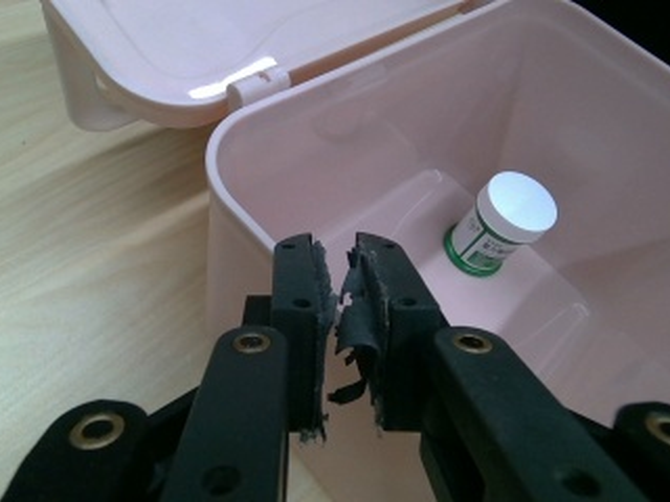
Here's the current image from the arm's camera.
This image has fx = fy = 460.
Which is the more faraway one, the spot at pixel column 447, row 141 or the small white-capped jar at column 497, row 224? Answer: the spot at pixel column 447, row 141
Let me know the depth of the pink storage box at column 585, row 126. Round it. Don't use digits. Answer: twenty-five centimetres
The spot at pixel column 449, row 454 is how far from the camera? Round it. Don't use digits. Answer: seven centimetres
